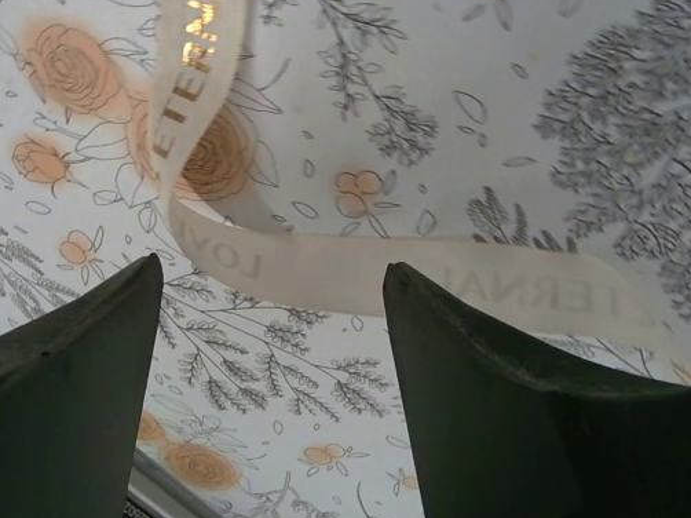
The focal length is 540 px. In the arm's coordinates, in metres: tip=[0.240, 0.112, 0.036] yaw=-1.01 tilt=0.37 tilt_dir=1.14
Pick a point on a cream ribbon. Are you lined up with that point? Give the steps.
Cream ribbon: at (332, 273)
Going straight down, the gripper lands at: (290, 218)
Error right in the picture: about 0.014 m
Error up in the picture: about -0.019 m
Picture right, in the arm's axes = (cos(yaw), sin(yaw)) = (cos(-1.01), sin(-1.01)) = (0.532, -0.847)
Picture up, in the arm's axes = (-sin(yaw), cos(yaw)) = (0.847, 0.532)
Move = error right * picture right + error up * picture up = 0.014 * (0.532, -0.847) + (-0.019) * (0.847, 0.532) = (-0.009, -0.022) m
New position = tip + move = (0.240, 0.112) + (-0.009, -0.022) = (0.231, 0.090) m
Distance to move = sqrt((-0.009)^2 + (-0.022)^2) = 0.024 m
Lined up (within 0.02 m)? 0.024 >= 0.02, so no
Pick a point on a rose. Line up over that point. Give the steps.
Rose: at (200, 466)
Going straight down, the gripper lands at: (290, 218)
Error right in the picture: about -0.044 m
Error up in the picture: about -0.159 m
Picture right, in the arm's axes = (cos(yaw), sin(yaw)) = (cos(-1.01), sin(-1.01)) = (0.532, -0.847)
Picture up, in the arm's axes = (-sin(yaw), cos(yaw)) = (0.847, 0.532)
Move = error right * picture right + error up * picture up = -0.044 * (0.532, -0.847) + (-0.159) * (0.847, 0.532) = (-0.158, -0.047) m
New position = tip + move = (0.240, 0.112) + (-0.158, -0.047) = (0.082, 0.065) m
Distance to move = sqrt((-0.158)^2 + (-0.047)^2) = 0.165 m
Lined up already (within 0.02 m)? 0.165 >= 0.02, so no
